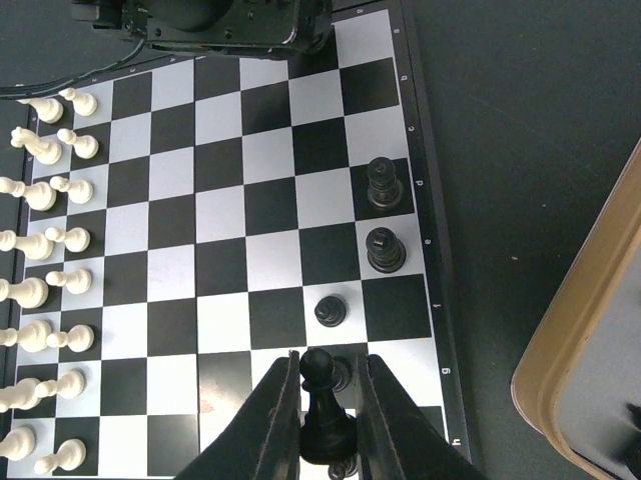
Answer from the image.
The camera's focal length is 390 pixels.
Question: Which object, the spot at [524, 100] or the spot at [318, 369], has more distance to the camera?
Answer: The spot at [524, 100].

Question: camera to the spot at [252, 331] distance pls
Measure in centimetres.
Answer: 21.2 centimeters.

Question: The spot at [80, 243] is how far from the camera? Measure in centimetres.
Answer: 24.5 centimeters.

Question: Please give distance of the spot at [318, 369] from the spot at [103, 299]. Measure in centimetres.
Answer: 19.6 centimeters.

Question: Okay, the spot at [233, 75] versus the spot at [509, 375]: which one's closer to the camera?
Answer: The spot at [509, 375].

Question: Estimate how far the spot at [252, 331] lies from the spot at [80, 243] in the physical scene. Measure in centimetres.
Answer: 12.8 centimeters.

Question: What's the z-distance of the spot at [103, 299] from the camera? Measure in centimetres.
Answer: 23.9 centimeters.

